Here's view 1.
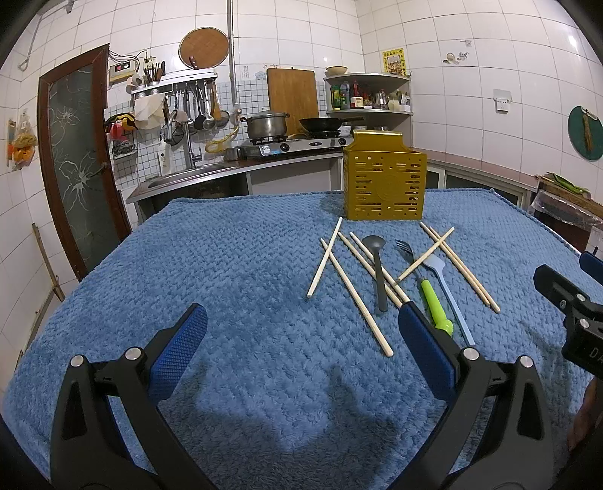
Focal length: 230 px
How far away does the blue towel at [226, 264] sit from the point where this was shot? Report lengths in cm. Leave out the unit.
31.1
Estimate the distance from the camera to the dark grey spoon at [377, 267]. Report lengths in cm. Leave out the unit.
27.4
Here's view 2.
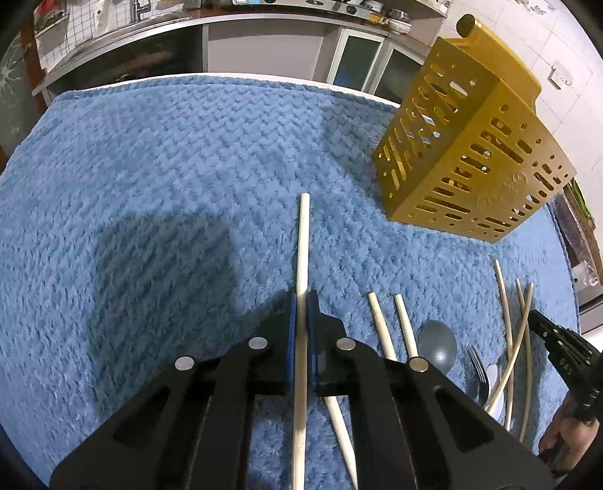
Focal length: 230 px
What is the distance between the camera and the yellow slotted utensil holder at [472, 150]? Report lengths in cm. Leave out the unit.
9.8
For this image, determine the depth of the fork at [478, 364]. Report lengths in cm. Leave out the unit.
12.3
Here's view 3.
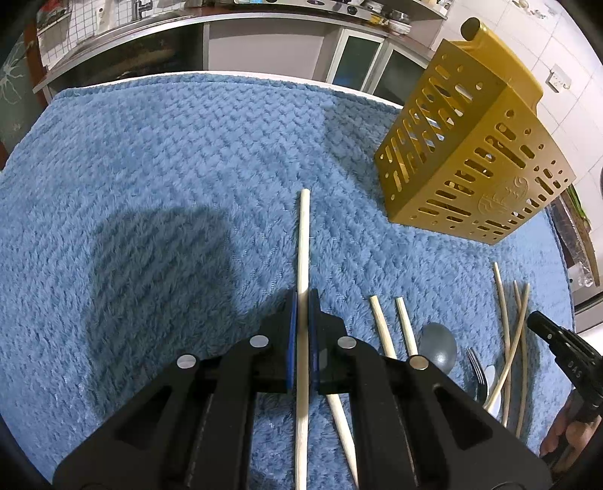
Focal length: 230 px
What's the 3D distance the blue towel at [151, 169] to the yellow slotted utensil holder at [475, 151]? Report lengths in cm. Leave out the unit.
20.9
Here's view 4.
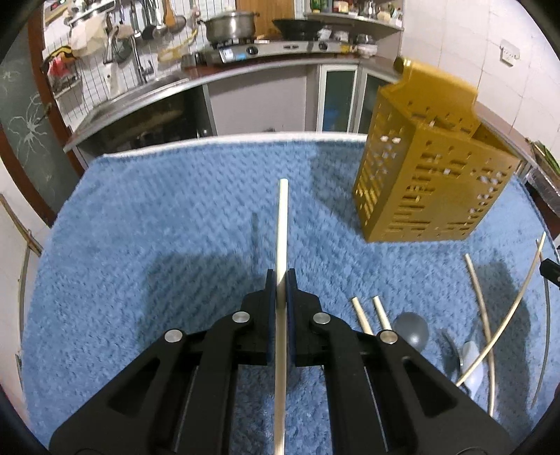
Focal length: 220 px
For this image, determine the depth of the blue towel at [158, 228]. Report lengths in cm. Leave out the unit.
21.3
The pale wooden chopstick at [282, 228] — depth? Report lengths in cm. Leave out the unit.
13.9
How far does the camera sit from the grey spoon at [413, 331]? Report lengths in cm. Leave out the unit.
13.9
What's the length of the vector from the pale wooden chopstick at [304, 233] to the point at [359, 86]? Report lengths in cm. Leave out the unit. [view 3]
132.0
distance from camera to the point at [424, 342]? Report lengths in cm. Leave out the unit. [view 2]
12.4
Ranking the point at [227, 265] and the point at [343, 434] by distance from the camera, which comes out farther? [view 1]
point at [227, 265]
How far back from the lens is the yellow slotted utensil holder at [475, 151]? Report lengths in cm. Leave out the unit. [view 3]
9.6
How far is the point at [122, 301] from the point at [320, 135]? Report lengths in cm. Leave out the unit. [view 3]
19.5
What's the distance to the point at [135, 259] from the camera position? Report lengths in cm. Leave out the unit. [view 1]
33.4
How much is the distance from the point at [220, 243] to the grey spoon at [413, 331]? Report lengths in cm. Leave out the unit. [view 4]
19.3
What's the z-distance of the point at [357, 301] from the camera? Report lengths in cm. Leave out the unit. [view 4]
16.0
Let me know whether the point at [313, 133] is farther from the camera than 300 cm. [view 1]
no
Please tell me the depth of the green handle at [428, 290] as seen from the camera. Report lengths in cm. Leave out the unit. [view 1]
22.8
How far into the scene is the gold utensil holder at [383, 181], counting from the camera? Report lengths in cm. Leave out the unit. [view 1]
37.7
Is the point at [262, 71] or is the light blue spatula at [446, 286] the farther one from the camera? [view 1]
point at [262, 71]
